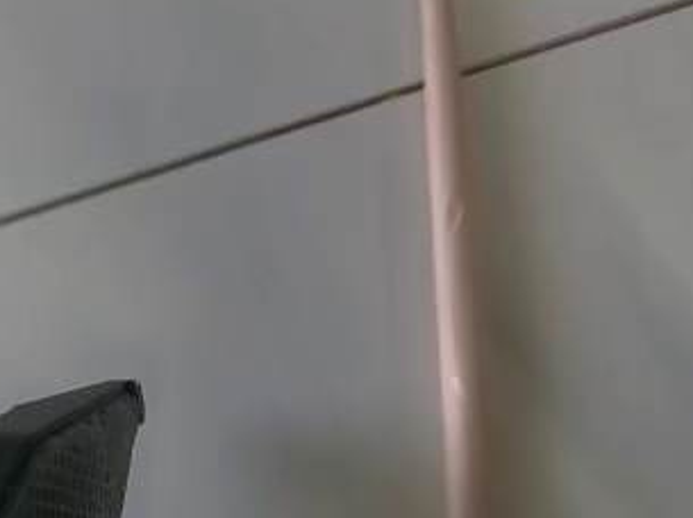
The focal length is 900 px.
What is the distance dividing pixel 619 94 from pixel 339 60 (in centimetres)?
4.5

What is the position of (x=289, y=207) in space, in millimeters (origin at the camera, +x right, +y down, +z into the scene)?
(-8, -7, 135)

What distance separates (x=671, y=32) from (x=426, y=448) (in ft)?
0.280

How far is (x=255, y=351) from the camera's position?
0.124m

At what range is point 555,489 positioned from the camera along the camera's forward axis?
4.47 inches

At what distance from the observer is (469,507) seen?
11.2 centimetres

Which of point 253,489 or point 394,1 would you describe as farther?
point 394,1

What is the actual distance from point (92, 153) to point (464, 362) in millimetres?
66

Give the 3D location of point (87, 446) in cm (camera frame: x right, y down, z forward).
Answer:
(-2.5, 1.8, 8.6)

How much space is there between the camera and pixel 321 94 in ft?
0.479

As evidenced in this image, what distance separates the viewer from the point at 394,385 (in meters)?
0.121

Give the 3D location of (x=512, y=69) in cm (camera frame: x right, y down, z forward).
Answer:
(2.7, -3.0, 14.8)

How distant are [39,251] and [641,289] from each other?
0.088m

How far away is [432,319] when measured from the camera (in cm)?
12.6

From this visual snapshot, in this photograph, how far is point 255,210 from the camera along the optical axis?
135 millimetres

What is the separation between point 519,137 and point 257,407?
5.9 centimetres

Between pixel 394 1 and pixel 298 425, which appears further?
pixel 394 1

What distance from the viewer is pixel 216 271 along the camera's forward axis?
0.130 m

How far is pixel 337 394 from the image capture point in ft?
0.395
